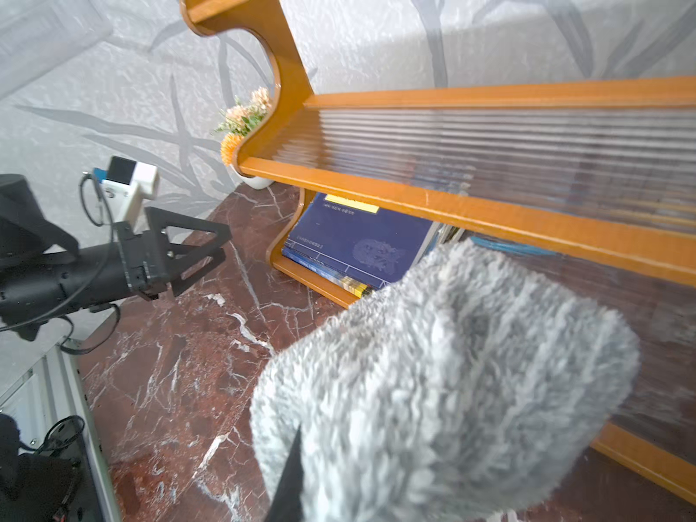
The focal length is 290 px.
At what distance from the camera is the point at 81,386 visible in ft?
1.456

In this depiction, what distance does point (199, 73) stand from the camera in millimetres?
596

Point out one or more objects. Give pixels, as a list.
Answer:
- cloth (456, 383)

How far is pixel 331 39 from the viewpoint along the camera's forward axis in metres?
0.602

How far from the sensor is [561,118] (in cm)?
22.8

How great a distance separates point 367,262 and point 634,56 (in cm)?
39.8

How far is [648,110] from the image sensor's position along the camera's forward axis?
206 millimetres

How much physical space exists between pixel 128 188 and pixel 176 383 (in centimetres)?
25.1

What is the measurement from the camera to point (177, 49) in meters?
0.556

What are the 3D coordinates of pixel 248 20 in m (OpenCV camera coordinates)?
(-0.107, -0.237, 0.303)

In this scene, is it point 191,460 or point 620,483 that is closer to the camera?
point 620,483

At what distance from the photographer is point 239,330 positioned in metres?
0.409

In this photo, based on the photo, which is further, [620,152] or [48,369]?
[48,369]

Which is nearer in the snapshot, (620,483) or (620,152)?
(620,152)

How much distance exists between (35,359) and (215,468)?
19.95 inches

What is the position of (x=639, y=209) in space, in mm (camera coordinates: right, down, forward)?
(155, -26, 172)

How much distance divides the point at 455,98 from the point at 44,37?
2.028ft

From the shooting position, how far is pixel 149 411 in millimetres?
375
